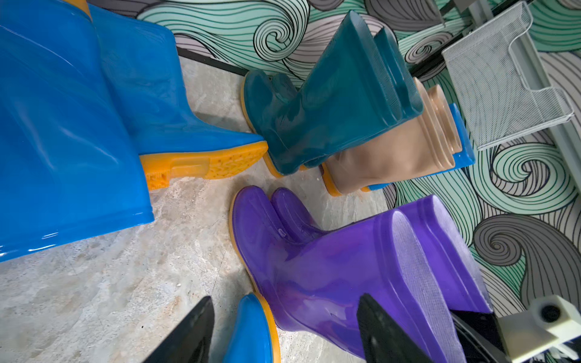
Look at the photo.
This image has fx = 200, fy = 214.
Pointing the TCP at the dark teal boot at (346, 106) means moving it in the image up.
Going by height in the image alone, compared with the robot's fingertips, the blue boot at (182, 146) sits higher.
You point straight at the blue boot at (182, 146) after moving 15.1 cm to the left and 0.1 cm up.
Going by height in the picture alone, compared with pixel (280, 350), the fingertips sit higher.
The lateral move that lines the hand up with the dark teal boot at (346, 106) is 9.1 cm to the right.
